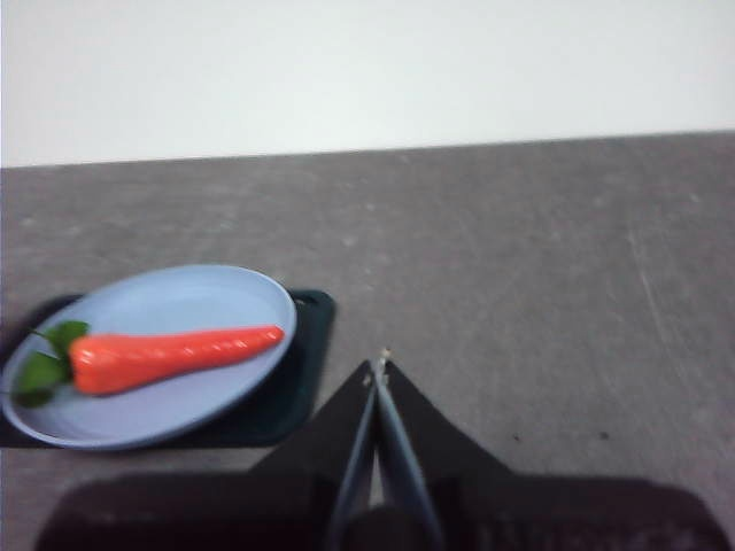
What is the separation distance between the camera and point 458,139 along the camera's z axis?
76.7cm

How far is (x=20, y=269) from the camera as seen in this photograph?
54.3cm

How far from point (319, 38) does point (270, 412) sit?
54.6cm

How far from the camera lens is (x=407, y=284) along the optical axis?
472 mm

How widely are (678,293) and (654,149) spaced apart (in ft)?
1.14

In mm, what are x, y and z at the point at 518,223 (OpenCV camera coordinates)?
(151, -54, 550)

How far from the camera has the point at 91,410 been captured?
1.158ft

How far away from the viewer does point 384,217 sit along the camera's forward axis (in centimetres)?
58.7

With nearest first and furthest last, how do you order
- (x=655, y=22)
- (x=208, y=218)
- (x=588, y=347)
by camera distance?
(x=588, y=347) < (x=208, y=218) < (x=655, y=22)

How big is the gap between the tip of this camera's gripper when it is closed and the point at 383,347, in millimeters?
281

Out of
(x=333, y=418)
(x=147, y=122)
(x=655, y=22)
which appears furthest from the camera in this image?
(x=147, y=122)

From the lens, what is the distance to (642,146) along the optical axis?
2.329 ft

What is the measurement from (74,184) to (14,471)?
20.43 inches

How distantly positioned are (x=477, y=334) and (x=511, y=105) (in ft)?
1.49

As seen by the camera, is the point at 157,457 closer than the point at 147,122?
Yes

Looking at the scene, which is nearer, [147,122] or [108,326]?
[108,326]

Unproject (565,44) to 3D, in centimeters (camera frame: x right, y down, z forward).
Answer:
(25.0, -30.5, 69.0)

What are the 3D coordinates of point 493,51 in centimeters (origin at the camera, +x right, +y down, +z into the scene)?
(15.7, -30.1, 70.0)

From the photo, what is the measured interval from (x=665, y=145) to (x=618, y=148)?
6.2cm

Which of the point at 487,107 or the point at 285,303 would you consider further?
the point at 487,107

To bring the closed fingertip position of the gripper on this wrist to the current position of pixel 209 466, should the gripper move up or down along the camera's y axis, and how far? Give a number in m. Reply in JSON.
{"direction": "down", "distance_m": 0.089}

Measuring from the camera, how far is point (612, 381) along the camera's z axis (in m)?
0.35

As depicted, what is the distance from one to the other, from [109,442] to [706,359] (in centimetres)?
39.4

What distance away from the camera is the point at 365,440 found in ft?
0.33

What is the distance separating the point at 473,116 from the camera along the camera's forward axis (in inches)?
29.46

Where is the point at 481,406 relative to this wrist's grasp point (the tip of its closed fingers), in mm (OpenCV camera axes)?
(69, 59, 221)

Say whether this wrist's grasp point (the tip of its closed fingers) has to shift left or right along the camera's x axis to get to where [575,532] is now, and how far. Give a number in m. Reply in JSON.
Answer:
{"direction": "right", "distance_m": 0.019}
